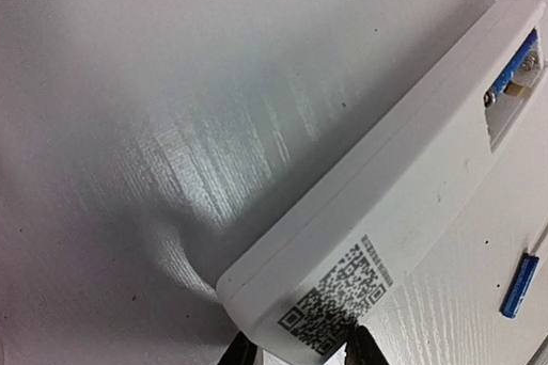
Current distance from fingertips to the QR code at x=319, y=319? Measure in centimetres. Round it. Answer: 2 centimetres
